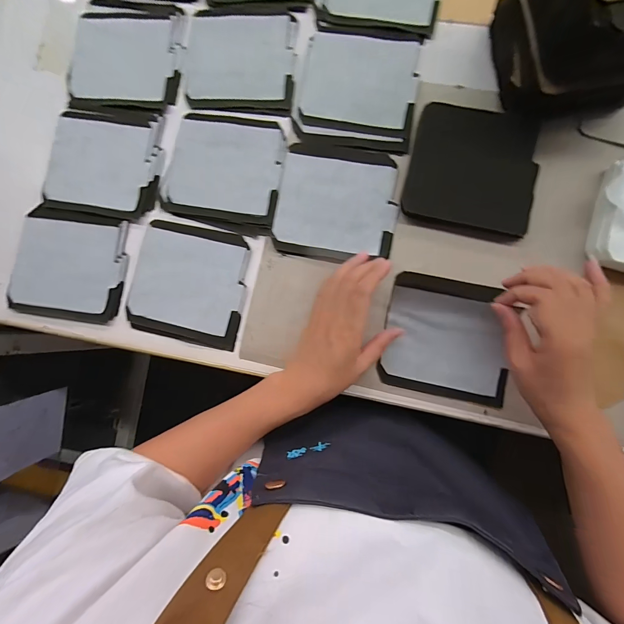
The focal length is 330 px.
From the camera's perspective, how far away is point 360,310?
0.316 meters

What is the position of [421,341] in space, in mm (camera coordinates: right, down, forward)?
(125, 34, 374)

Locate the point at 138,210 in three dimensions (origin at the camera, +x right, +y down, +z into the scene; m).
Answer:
(-0.214, -0.126, 0.407)

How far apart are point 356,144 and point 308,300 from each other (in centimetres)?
19.5

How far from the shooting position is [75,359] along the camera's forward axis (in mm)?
742

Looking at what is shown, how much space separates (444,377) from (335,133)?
0.313 meters

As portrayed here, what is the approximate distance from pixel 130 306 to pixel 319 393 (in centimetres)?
25.3

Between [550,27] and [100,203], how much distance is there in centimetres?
50.2

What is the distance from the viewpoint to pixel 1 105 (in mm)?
429

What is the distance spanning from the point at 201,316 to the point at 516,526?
0.365m

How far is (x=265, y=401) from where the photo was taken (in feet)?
1.106

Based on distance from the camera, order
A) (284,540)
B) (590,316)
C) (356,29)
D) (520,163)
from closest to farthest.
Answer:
(284,540) → (590,316) → (520,163) → (356,29)

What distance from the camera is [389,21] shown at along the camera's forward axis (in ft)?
1.293

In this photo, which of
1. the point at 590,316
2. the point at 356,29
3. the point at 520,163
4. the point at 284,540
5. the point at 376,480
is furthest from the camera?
the point at 356,29

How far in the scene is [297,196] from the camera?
1.283 feet

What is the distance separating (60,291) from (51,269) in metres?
0.032

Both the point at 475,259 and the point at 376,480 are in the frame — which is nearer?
the point at 376,480

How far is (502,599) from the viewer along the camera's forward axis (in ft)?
0.663

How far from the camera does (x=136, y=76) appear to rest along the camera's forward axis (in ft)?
1.372

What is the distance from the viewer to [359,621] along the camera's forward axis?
17.2cm

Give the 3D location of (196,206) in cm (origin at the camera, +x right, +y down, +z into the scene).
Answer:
(-14.3, -13.0, 40.5)

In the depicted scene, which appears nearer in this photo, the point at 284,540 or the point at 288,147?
the point at 284,540

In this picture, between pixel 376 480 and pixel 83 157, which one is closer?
pixel 376 480
